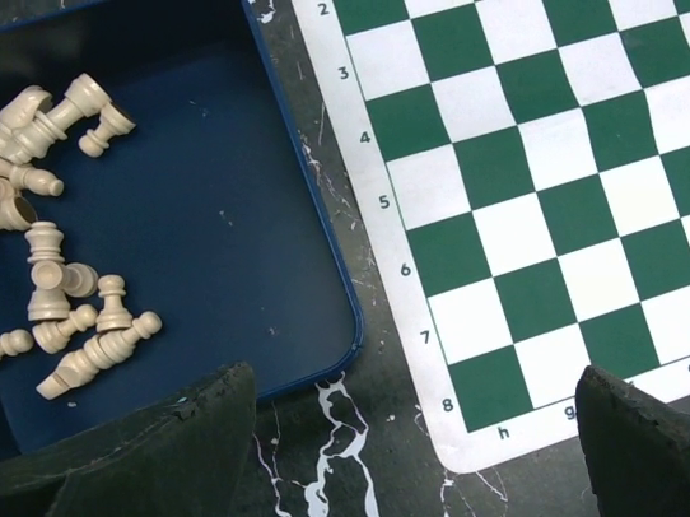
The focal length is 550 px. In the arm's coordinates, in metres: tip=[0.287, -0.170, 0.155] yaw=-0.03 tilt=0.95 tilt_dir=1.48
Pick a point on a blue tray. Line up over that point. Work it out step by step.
Blue tray: pixel (187, 213)
Going straight down, the gripper lands at: (394, 364)
Gap right in the picture ≈ -0.107 m
Gap up in the picture ≈ 0.078 m
Picture right, in the arm's axes = (cos(yaw), sin(yaw)) = (cos(-0.03), sin(-0.03)) = (1.000, -0.030)
Picture up, in the arm's axes = (-sin(yaw), cos(yaw)) = (0.030, 1.000)
Move = gap right × picture right + gap up × picture up = -0.107 × (1.000, -0.030) + 0.078 × (0.030, 1.000) = (-0.105, 0.081) m
Target = tip + move = (0.287, -0.170) + (-0.105, 0.081) = (0.182, -0.089) m
Distance to move = √((-0.105)² + 0.081²) = 0.133 m
Lined up before moving (within 0.02 m)? 0.133 ≥ 0.02, so no
